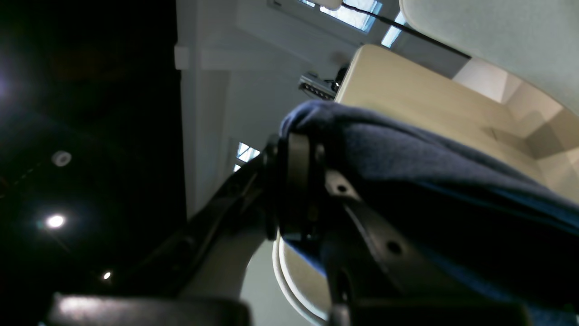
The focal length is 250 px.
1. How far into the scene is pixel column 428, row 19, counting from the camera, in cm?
34.1 cm.
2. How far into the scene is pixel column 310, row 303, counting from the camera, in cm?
19.4 cm.
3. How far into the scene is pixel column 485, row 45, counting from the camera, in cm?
35.2 cm.
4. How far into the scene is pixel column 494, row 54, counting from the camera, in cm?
35.6 cm.
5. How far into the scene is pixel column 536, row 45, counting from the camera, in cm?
34.1 cm.
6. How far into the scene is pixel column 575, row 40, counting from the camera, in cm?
32.7 cm.
